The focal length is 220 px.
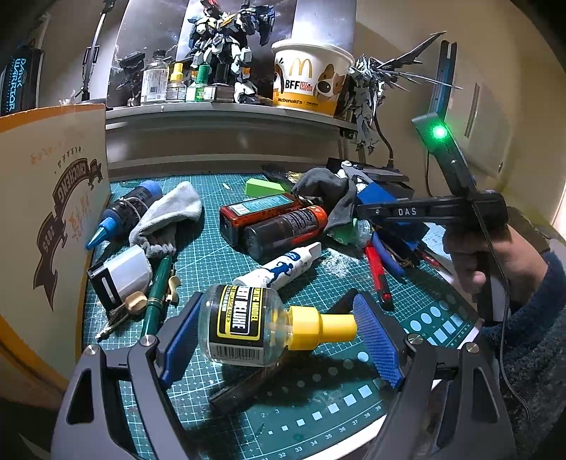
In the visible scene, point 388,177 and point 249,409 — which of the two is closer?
point 249,409

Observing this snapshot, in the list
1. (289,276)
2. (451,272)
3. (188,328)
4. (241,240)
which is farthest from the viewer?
(451,272)

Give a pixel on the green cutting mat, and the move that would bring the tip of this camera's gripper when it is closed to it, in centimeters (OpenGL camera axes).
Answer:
[318, 418], offset (2.2, -7.3, 3.4)

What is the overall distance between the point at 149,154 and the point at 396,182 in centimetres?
53.0

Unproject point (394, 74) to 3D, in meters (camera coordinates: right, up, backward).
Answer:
(0.237, 0.344, -0.320)

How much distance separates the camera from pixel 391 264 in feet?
0.729

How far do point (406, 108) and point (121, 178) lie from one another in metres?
0.924

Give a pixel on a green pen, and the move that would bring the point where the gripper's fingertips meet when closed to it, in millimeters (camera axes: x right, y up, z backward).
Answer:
(157,287), offset (-97, -4, -18)

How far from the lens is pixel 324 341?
11.0cm

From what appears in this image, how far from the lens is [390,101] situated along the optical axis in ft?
1.962

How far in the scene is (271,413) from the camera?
9.7 centimetres

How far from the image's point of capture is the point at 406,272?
0.765ft

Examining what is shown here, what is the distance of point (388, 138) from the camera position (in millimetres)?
686

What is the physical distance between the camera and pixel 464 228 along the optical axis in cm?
14.0

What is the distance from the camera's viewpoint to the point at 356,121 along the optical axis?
1.410 ft

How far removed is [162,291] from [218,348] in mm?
88

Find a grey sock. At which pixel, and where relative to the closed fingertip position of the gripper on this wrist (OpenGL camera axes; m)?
[166, 216], offset (-0.114, 0.055, -0.063)

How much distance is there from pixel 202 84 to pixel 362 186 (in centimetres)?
34.1

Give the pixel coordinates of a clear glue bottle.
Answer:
(244,326)

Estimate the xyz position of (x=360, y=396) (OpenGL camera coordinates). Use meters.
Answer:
(0.052, -0.105, -0.109)

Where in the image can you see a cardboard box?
[42,219]

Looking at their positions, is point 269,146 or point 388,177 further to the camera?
point 269,146
